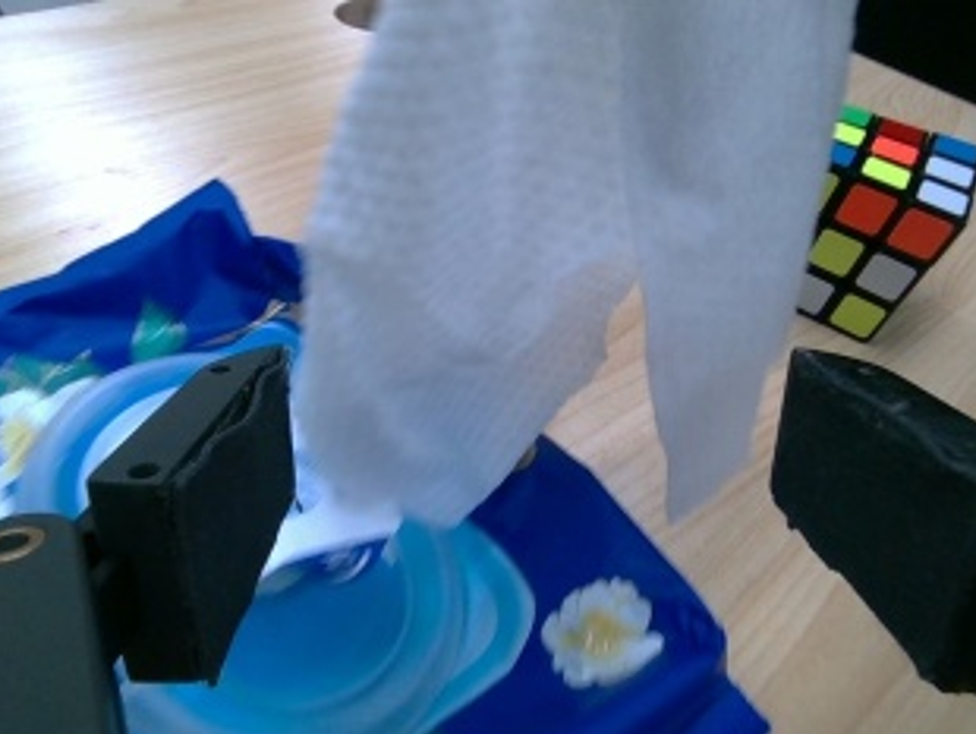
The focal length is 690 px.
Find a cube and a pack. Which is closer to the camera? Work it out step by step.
Cube: pixel (892, 222), depth ≈ 22.5 cm
Pack: pixel (36, 363), depth ≈ 17.3 cm
Comparison: 17.3 < 22.5
Closer to the camera: pack
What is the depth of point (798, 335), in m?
0.252
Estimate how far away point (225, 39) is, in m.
0.370
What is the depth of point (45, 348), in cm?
18.3
